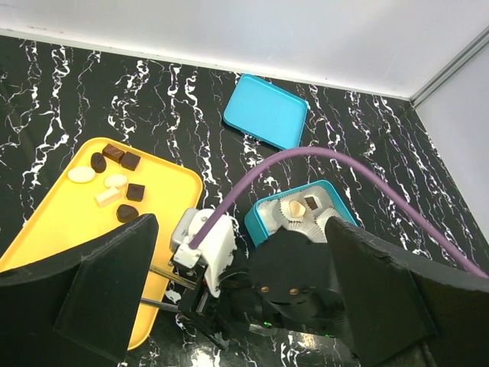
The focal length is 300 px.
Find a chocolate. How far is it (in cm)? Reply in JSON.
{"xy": [111, 152], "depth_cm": 51.7}
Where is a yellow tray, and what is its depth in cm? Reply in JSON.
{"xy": [69, 218], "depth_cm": 45.5}
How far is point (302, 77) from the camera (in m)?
0.831
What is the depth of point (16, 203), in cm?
44.6
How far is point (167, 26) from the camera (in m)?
0.656
